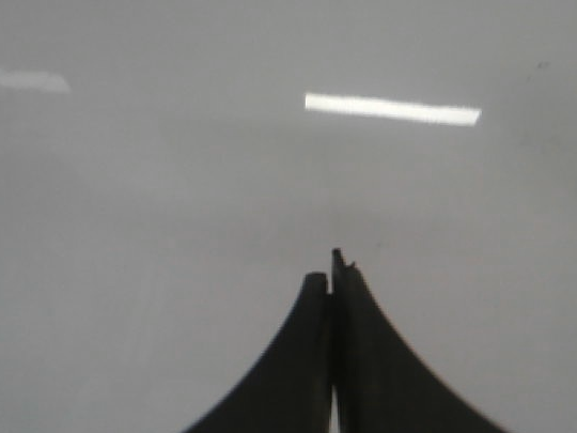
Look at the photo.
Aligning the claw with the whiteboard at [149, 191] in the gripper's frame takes 13.2 centimetres left and 8.1 centimetres down.
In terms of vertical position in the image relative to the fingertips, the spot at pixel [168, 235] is further up.
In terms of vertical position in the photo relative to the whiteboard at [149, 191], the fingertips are further down.
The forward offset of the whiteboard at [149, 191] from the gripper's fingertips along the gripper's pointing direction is 25.8 centimetres.
